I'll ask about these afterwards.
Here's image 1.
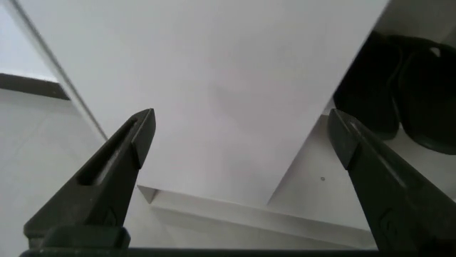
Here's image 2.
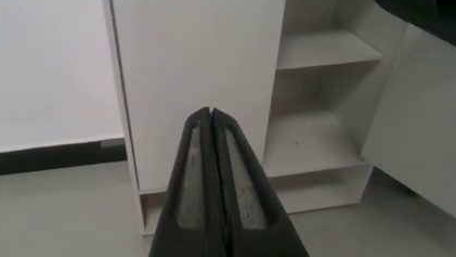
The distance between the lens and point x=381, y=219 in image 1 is eight centimetres.
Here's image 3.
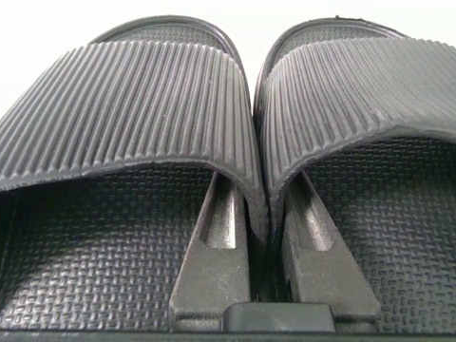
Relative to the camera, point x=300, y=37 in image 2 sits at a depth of sixty centimetres.
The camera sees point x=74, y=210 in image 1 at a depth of six centimetres.
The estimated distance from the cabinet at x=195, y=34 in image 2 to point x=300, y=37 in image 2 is twenty-six centimetres.
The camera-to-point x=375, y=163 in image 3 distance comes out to twelve centimetres.
